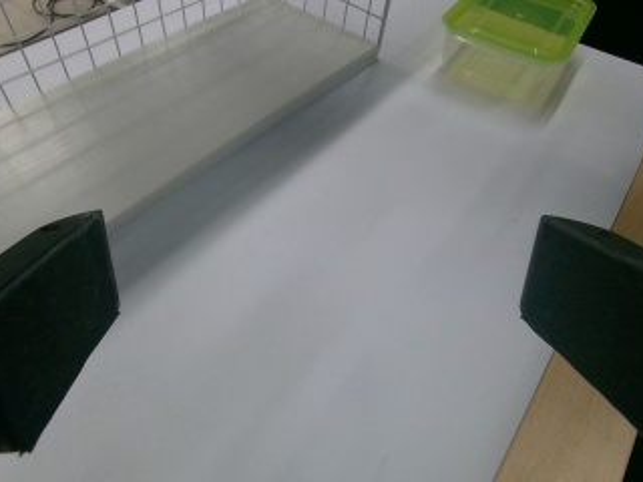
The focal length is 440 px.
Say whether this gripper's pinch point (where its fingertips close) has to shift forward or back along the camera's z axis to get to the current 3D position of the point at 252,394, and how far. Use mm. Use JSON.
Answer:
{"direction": "forward", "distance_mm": 111}

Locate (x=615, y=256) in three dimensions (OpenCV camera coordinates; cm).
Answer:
(4.9, 0.3, 7.6)

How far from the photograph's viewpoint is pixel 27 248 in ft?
0.235

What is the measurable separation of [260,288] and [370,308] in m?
0.067

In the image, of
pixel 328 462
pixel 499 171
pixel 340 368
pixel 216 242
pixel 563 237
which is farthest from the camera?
pixel 499 171

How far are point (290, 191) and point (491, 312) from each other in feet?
0.505

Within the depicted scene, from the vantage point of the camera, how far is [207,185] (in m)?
0.308

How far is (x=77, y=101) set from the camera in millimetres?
329

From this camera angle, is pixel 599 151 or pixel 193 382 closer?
pixel 193 382

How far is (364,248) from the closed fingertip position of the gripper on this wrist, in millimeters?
181

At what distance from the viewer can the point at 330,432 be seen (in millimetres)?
217

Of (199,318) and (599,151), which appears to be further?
(599,151)

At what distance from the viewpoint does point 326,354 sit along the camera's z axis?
242 millimetres

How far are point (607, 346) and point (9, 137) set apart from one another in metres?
0.363

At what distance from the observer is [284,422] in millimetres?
217

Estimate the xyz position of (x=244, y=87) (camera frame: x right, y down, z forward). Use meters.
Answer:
(-0.065, -0.128, 0.360)

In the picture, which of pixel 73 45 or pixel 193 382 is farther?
pixel 73 45

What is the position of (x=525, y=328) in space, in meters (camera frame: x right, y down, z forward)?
(0.121, 0.052, 0.269)

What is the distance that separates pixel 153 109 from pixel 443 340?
10.53 inches

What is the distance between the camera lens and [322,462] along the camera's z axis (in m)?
0.208

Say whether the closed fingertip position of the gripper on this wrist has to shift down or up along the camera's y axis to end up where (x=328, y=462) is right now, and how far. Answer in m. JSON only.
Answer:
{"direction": "down", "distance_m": 0.104}

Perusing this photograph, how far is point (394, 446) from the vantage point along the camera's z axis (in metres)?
0.217

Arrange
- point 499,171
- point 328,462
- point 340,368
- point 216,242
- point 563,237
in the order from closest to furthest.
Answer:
point 563,237 → point 328,462 → point 340,368 → point 216,242 → point 499,171

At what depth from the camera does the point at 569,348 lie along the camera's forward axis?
87 mm

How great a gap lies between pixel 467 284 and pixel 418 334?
5.1 cm

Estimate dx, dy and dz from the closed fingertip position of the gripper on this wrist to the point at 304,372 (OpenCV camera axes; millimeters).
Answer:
(-11, 69, 122)

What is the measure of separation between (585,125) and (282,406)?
1.195 feet
